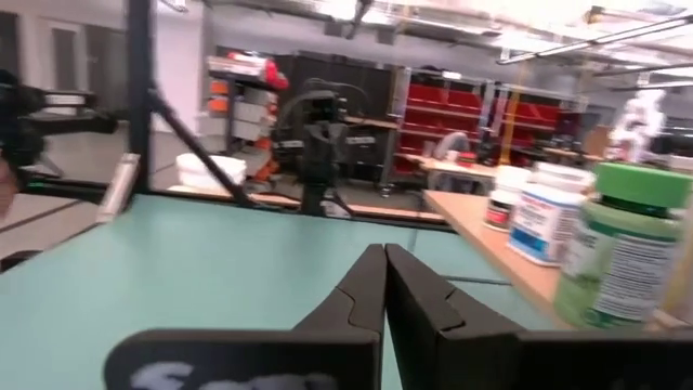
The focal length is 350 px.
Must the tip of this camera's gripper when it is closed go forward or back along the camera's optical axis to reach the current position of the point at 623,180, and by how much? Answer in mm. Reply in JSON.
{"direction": "forward", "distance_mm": 81}

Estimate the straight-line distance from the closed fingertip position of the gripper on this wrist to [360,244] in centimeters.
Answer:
56.9

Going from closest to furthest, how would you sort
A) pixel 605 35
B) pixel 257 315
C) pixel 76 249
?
pixel 257 315 → pixel 76 249 → pixel 605 35

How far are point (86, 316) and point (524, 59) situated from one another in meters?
5.428

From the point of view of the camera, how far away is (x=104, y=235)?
555 mm

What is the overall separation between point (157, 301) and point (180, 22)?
5150 millimetres

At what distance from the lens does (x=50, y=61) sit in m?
3.977

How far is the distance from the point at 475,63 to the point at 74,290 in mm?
5128

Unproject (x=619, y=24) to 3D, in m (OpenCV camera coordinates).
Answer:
(3.365, -2.134, 4.303)

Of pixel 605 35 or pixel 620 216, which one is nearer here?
pixel 620 216

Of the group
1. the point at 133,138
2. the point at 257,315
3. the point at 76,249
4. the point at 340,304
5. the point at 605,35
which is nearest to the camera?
the point at 340,304

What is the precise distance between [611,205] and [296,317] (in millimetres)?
340

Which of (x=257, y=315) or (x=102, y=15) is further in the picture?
(x=102, y=15)

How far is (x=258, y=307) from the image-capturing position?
1.422 feet

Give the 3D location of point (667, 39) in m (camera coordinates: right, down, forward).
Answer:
(4.020, -1.978, 4.387)

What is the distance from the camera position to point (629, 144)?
2783mm

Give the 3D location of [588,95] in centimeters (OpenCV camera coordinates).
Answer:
(324.0, -135.9, 468.6)

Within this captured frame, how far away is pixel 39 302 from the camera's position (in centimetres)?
37.9

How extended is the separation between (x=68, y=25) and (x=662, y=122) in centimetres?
587.6

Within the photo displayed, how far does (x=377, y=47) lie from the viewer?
15.360 ft

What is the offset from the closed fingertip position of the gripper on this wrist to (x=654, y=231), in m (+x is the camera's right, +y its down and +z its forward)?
(0.150, 0.000, 0.073)

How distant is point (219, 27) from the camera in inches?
180.12

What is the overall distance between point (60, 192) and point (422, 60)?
467.2 centimetres

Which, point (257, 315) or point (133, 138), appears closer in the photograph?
point (257, 315)

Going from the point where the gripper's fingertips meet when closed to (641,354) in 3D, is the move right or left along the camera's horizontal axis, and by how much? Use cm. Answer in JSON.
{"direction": "right", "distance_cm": 1.9}

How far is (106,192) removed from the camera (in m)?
0.727

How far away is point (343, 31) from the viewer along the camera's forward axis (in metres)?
4.645
